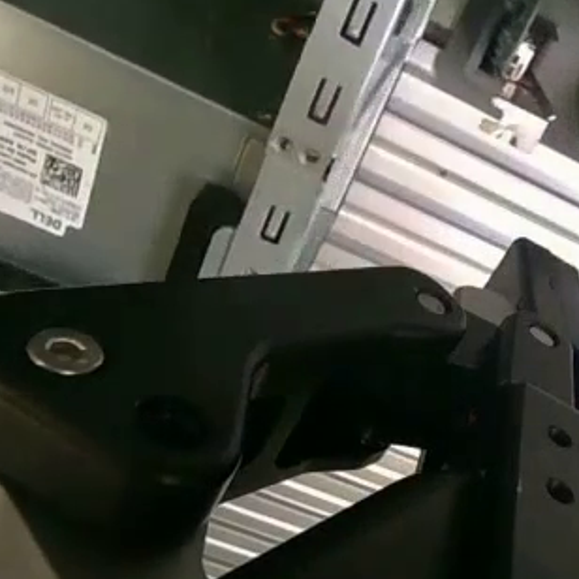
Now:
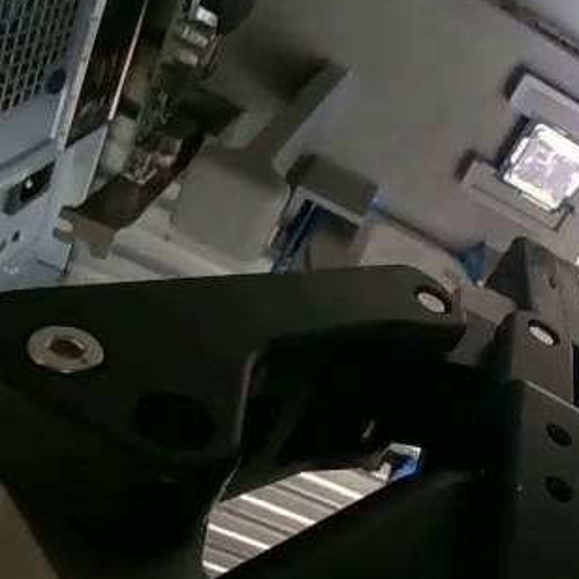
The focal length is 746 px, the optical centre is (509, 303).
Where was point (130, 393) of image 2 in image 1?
on the gripper
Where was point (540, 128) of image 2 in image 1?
out of view
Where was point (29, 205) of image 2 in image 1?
hidden
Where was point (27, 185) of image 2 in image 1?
hidden
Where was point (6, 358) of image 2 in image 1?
on the gripper
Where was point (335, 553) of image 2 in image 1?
on the gripper
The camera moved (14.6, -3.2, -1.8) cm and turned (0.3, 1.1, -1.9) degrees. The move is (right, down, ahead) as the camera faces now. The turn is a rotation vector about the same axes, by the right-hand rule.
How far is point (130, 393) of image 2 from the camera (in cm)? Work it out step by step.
Match in image 1: it moves with the camera, so can't triangulate
Estimated depth: about 7.0 cm
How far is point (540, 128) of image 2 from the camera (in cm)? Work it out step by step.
Match in image 1: out of view, so can't triangulate
Estimated depth: about 34.1 cm
